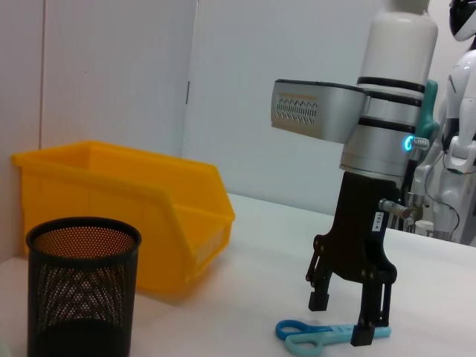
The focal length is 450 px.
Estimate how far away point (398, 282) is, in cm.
59.2
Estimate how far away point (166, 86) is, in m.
0.800
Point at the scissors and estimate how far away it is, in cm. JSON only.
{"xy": [321, 336], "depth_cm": 43.1}
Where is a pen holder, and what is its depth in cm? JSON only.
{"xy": [98, 321], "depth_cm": 33.3}
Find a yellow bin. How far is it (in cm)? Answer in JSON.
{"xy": [194, 227], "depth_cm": 57.2}
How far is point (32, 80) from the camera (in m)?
0.497
